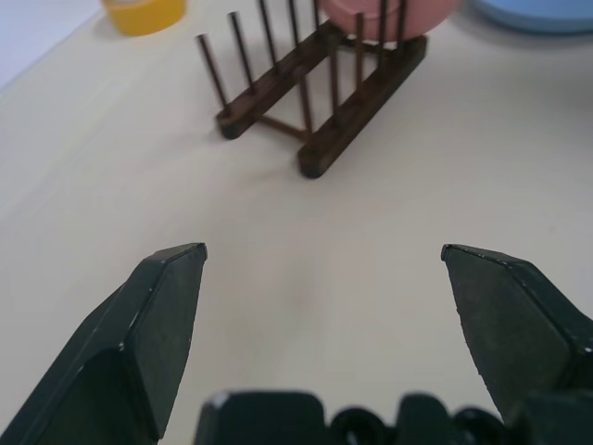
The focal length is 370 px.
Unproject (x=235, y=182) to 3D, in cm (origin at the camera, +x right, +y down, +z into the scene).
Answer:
(-4.7, -3.5, 30.2)

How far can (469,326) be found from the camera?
9.0 centimetres

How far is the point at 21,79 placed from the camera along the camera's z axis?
18.44 inches

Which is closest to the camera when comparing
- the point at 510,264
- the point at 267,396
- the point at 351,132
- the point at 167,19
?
the point at 267,396

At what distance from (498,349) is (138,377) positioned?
0.234ft

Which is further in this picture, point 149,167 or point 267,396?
point 149,167

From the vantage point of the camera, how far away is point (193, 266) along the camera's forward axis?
93mm

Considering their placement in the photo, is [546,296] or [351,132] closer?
[546,296]

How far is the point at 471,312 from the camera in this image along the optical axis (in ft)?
0.29

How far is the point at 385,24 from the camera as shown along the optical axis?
0.28 m

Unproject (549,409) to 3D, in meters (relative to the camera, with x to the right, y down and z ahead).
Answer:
(0.037, 0.026, 0.052)

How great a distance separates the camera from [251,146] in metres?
0.32

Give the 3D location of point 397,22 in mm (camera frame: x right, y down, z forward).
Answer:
(84, -161, 288)

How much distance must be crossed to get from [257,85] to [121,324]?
0.31m

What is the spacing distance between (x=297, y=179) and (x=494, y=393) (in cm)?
23.1

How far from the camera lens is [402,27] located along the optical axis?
0.29 meters

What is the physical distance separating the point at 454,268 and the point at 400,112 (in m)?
0.25

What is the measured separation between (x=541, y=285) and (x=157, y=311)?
0.07 meters

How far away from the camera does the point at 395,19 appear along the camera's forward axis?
11.30 inches

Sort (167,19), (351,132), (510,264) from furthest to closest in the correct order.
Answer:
1. (167,19)
2. (351,132)
3. (510,264)

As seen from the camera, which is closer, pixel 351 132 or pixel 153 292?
pixel 153 292

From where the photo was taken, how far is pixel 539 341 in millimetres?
65

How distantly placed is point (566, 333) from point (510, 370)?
0.054 ft
